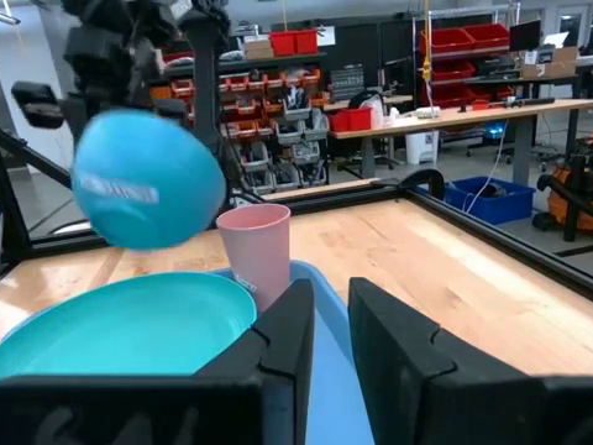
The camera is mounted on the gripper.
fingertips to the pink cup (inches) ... 13
